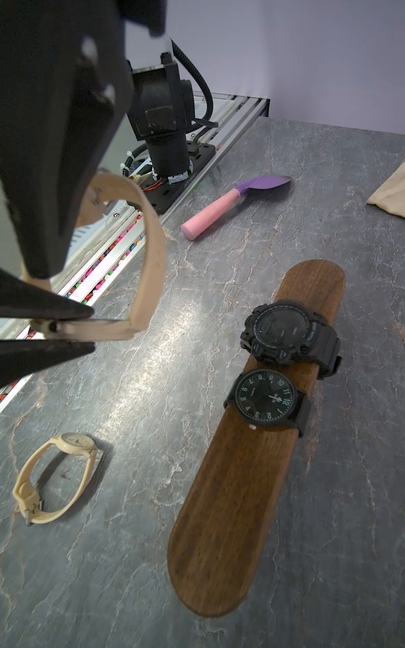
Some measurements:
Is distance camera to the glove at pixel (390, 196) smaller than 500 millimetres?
yes
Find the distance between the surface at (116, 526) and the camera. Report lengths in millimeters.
207 millimetres
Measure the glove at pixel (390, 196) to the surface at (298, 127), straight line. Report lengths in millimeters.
252 millimetres
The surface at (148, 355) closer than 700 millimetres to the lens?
yes
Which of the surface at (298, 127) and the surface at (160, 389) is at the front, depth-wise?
the surface at (160, 389)
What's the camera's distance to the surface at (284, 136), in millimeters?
450 millimetres
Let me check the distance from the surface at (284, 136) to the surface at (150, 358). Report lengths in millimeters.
497 millimetres
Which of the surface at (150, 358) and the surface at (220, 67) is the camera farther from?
the surface at (220, 67)
